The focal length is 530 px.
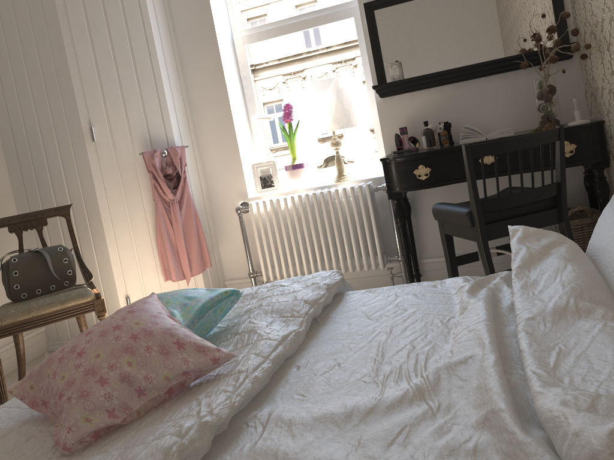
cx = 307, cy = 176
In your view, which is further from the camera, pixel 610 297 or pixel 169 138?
pixel 169 138

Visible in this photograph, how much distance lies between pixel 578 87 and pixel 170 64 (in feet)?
7.97

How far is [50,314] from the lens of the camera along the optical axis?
8.15 ft

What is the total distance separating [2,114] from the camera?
3232 millimetres

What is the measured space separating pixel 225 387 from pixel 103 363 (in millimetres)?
247

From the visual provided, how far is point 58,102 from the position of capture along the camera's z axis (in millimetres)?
3100

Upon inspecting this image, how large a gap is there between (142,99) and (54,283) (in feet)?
3.95

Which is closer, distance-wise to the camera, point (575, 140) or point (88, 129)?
point (575, 140)

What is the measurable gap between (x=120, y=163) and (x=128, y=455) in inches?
98.8

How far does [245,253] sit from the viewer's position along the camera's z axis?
358 centimetres

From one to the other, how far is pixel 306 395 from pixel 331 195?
2174 mm

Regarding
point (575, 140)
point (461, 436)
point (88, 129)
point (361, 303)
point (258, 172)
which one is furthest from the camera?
point (258, 172)

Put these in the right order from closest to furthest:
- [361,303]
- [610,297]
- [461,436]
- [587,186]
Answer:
[461,436], [610,297], [361,303], [587,186]

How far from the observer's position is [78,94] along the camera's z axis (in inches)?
121

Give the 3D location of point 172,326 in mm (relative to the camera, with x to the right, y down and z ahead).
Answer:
(-297, 330, 1167)

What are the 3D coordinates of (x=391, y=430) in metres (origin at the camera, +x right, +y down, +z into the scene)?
(0.14, 0.41, 0.86)

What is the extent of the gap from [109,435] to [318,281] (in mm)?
781

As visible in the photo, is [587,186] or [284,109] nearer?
[587,186]

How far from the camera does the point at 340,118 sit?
3.24 meters

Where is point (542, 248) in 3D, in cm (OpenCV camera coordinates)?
(62, 19, 138)

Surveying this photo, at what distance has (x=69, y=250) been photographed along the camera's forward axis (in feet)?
8.88

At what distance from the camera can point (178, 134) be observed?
3.37 metres

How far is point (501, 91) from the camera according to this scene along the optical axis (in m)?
2.99
